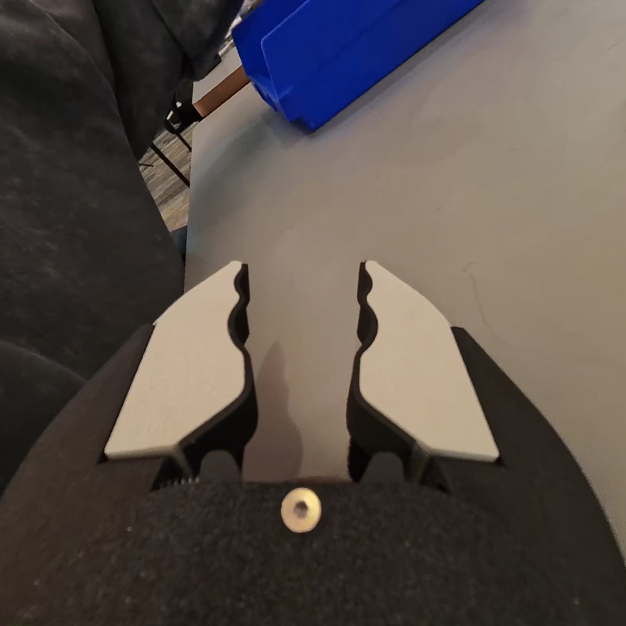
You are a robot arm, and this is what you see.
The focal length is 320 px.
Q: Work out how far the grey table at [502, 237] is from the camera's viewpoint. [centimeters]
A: 17.4
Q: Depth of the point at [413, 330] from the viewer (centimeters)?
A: 9.2
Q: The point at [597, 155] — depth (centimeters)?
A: 17.0
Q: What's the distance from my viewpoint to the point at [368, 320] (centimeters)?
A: 9.9
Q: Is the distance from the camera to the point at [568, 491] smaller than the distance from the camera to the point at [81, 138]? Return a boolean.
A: True
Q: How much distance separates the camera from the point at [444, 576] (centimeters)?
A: 4.6
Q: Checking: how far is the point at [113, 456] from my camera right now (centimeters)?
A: 6.1
